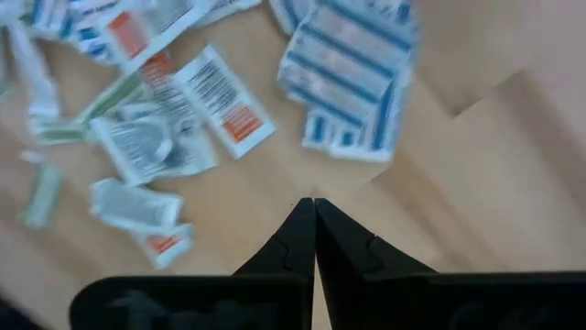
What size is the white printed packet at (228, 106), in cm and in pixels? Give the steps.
Physical size ≈ 6.2 cm
Endpoints: (193, 60), (257, 144)
Size in the image = √((257 - 193)² + (144 - 60)²) = 106 px
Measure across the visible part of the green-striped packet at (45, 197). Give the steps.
Physical size ≈ 2.0 cm
Endpoints: (31, 193), (57, 201)
Size in the image = √((57 - 31)² + (201 - 193)²) = 27 px
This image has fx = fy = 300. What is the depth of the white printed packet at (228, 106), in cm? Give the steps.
Distance = focal length · physical size / size in the image = 300 · 6.2 / 106 = 17.5 cm
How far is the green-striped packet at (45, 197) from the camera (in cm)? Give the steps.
Distance = focal length · physical size / size in the image = 300 · 2.0 / 27 = 22.2 cm
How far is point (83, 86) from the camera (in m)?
0.187
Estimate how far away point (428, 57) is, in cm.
16.7
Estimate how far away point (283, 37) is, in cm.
17.1
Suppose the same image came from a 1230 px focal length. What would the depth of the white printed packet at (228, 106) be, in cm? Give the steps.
Distance = focal length · physical size / size in the image = 1230 · 6.2 / 106 = 71.9 cm
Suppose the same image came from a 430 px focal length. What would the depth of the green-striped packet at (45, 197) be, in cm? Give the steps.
Distance = focal length · physical size / size in the image = 430 · 2.0 / 27 = 31.9 cm
